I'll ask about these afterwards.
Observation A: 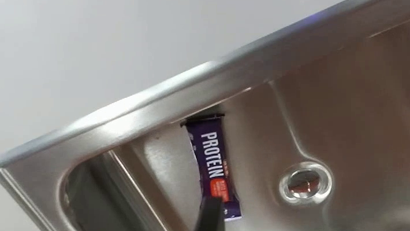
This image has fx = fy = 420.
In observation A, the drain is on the right.
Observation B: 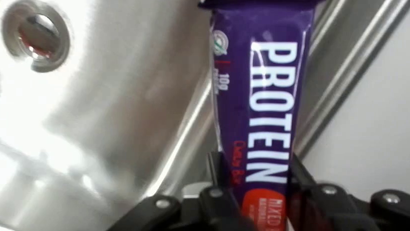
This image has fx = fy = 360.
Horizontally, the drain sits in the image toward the left.
